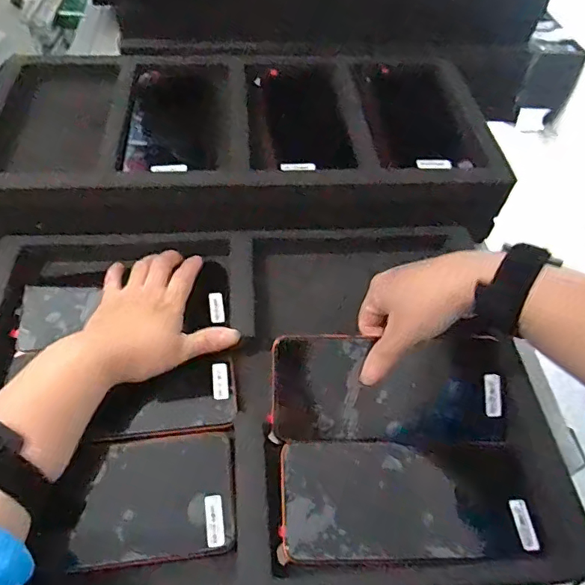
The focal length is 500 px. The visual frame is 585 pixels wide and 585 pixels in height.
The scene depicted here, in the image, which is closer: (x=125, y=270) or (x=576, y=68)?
(x=125, y=270)

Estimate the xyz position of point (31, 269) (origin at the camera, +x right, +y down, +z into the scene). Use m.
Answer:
(-0.237, -0.021, 0.444)

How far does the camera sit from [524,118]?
2.457 m

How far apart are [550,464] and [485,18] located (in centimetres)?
49.7

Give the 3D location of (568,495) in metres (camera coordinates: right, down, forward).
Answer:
(0.185, 0.137, 0.343)

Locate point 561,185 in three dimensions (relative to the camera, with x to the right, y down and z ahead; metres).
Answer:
(1.176, -0.471, 2.235)

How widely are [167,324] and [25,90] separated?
1.037 ft

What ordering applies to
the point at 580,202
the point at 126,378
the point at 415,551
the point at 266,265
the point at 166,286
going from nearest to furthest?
1. the point at 415,551
2. the point at 126,378
3. the point at 166,286
4. the point at 266,265
5. the point at 580,202

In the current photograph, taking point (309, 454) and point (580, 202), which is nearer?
point (309, 454)

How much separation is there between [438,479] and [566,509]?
3.27 inches

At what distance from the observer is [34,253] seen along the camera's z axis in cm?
44.0

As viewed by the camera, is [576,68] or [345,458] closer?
[345,458]

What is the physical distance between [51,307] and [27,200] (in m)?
0.095

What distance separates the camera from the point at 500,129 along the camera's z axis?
8.137 ft

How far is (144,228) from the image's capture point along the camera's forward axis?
44.9cm

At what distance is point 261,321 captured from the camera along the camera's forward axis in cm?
43.0

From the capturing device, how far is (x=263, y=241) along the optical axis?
46.0cm

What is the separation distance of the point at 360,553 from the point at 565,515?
142 mm

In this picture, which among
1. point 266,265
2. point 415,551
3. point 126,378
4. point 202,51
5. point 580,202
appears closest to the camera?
point 415,551

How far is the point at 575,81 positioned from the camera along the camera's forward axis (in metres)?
2.270

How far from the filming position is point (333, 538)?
0.323m

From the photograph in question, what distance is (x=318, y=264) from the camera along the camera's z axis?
18.32 inches

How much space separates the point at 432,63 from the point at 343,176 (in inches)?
8.05
